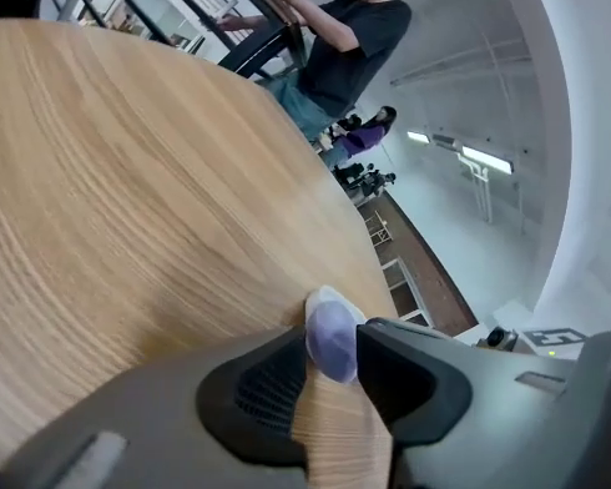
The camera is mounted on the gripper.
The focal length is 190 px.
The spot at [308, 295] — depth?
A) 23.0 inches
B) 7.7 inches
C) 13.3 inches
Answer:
B
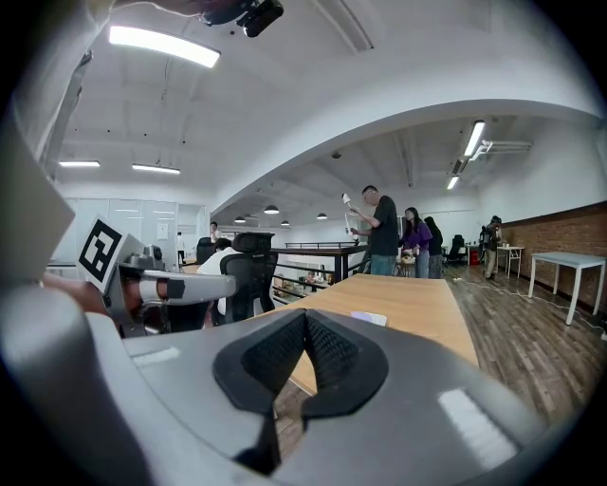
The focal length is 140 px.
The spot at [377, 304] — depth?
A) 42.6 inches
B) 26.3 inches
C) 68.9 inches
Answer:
B
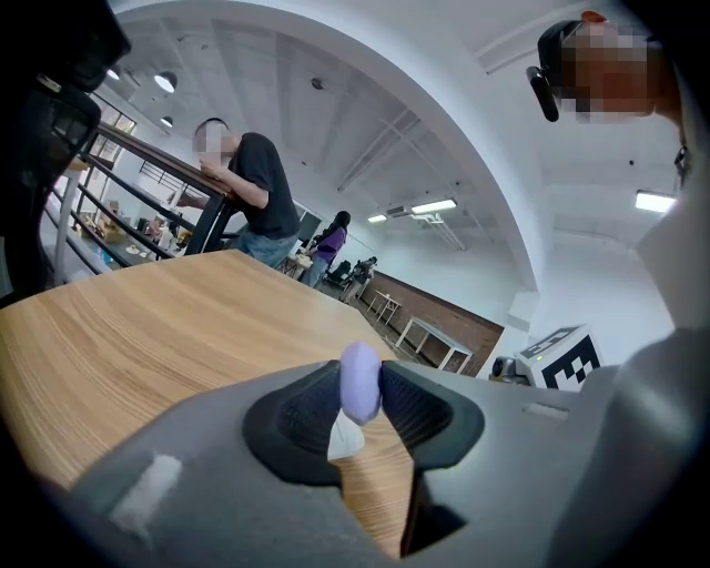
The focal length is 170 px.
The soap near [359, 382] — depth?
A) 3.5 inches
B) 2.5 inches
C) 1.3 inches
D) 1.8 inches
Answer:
A
